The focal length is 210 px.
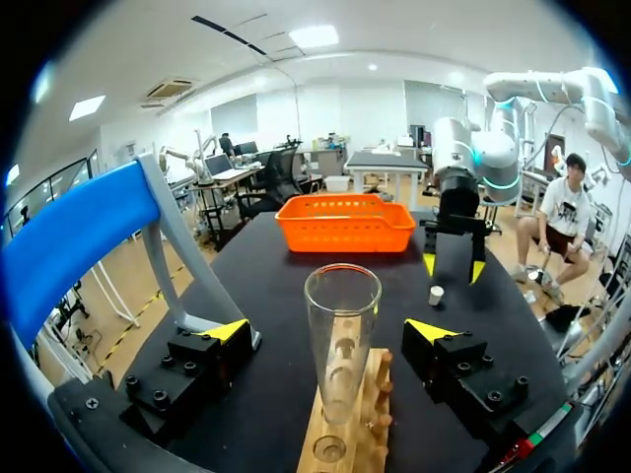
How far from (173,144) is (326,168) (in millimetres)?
4017

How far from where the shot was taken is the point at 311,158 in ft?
12.423

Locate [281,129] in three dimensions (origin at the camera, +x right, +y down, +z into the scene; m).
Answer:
(-1.118, -2.984, 4.654)

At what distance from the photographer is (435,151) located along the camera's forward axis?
36.7 cm

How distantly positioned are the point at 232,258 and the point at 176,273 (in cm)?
186.6

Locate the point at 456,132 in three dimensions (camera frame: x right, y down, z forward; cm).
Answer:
(28.4, -24.7, 33.7)

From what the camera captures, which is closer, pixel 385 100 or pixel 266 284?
pixel 266 284

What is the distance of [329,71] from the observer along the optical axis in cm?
326.5

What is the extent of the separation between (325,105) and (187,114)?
3810 mm

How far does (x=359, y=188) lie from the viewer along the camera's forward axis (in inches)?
71.02

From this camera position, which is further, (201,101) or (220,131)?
(220,131)

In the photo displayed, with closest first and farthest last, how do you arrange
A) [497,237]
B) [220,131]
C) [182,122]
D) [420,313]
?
[420,313], [497,237], [182,122], [220,131]

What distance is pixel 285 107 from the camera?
4.348 metres

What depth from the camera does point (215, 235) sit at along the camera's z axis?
2098 millimetres

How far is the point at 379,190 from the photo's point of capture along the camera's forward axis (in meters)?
2.616

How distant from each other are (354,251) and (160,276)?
37.2 centimetres

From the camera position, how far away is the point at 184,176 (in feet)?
13.527
